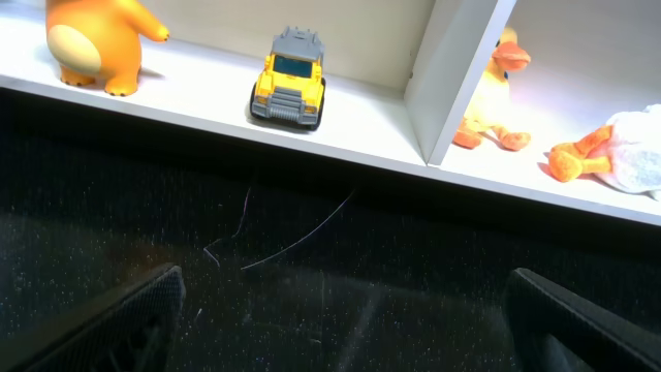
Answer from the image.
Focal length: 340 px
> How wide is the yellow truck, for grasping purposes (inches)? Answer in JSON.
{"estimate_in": 2.1}
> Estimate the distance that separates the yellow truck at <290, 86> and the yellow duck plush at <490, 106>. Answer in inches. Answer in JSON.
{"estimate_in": 8.4}
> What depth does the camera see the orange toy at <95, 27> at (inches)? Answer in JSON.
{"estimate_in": 9.8}
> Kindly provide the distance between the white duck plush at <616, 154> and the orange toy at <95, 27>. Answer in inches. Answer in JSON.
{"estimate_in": 18.5}
